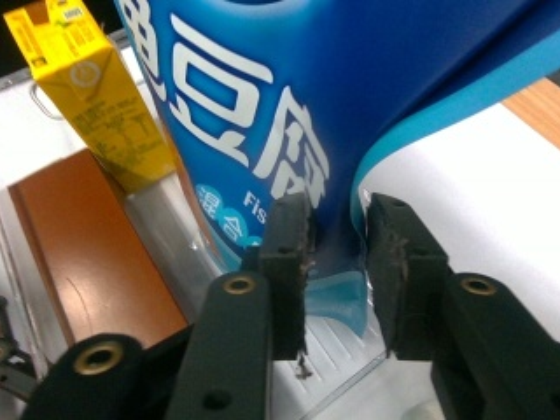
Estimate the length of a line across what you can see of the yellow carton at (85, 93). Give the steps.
Real span ≈ 3.8 cm
Endpoints: (60, 108), (126, 72)
Span in the image = √((126 - 60)² + (108 - 72)²) = 75 px
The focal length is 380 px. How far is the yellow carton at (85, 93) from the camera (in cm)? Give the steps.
Depth = focal length · real span / span in the image = 380 · 3.8 / 75 = 19.3 cm
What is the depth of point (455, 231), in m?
0.26
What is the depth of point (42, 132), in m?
0.31
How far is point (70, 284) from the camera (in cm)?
18.0
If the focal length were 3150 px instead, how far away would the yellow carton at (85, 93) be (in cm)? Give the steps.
Depth = focal length · real span / span in the image = 3150 · 3.8 / 75 = 159.6 cm
